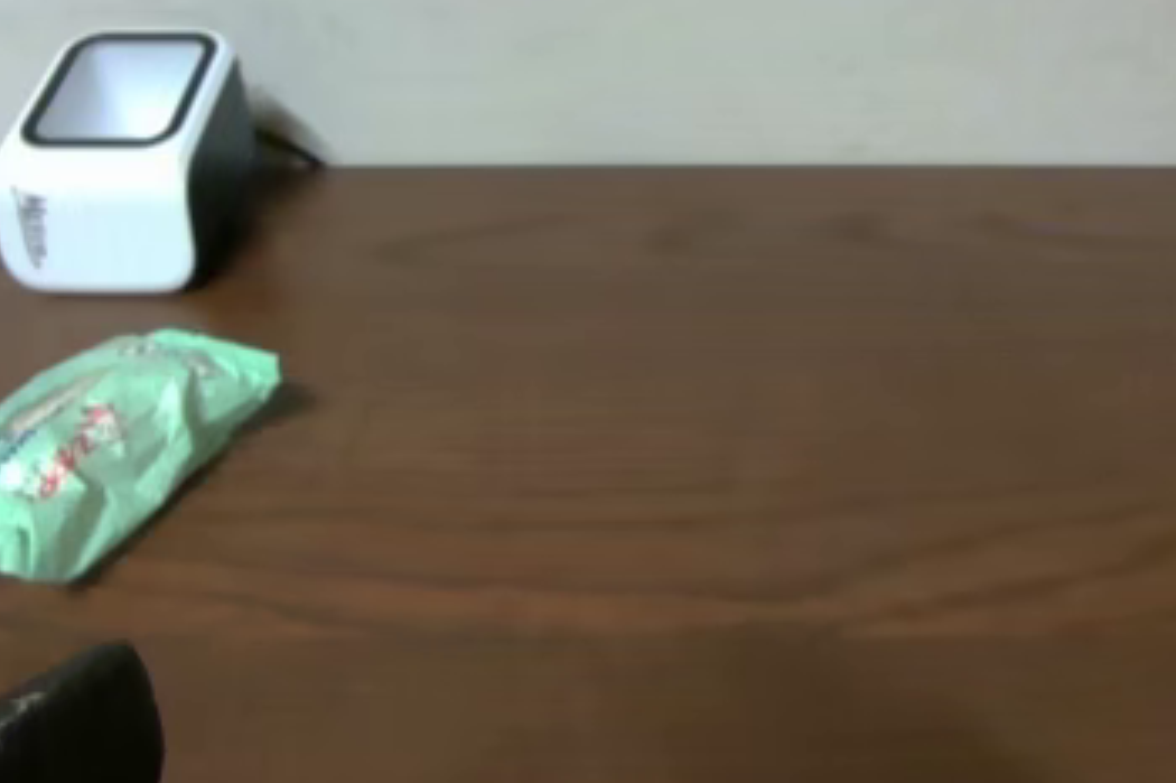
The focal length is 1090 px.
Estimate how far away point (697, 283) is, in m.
0.50
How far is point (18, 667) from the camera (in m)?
0.30
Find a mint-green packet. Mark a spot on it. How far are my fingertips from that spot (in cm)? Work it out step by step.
Where the fingertips would meet: pixel (680, 731), depth ≈ 9.5 cm
Mint-green packet: pixel (62, 472), depth ≈ 33.0 cm
Forward = object depth - fingertip depth = 33.0 - 9.5 = 23.5 cm
Right of the fingertips ≈ -18.9 cm
Down from the fingertips ≈ 0.8 cm
Distance = sqrt(forward^2 + right^2 + down^2) = sqrt(23.5^2 + (-18.9)^2 + 0.8^2) = 30.2 cm
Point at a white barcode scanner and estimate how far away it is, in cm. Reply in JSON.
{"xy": [122, 169], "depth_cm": 46.0}
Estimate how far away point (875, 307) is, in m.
0.48
